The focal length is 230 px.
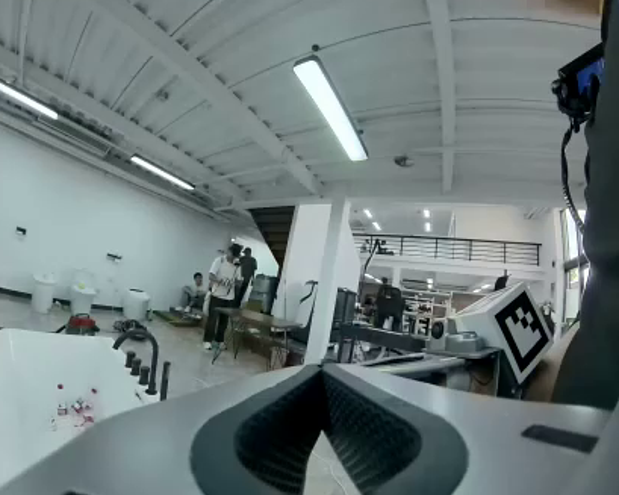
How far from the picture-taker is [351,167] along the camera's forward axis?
3122mm

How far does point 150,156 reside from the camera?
361.4 centimetres

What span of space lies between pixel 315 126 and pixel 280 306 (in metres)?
2.860

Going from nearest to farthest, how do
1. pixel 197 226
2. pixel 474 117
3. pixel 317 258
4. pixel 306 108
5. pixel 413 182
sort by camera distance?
pixel 474 117 < pixel 306 108 < pixel 413 182 < pixel 317 258 < pixel 197 226

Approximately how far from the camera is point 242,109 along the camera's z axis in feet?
7.323

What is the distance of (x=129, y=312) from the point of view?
3.633 meters

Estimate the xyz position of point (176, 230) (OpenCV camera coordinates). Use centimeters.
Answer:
(-312.5, -40.4, 497.5)

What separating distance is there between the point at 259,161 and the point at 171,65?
1.941m

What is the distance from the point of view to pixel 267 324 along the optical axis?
2.521 metres

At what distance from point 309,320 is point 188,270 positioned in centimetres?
339.3

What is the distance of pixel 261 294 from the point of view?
5129 mm

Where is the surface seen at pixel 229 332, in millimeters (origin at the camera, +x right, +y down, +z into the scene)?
(-1415, 1482, 3764)

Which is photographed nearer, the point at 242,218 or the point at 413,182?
the point at 413,182

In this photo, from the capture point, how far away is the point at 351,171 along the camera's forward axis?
3.261 metres

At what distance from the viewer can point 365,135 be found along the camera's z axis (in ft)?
7.875

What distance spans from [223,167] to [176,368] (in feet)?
10.466

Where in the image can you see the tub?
(24, 397)

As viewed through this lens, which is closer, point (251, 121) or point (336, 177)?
point (251, 121)
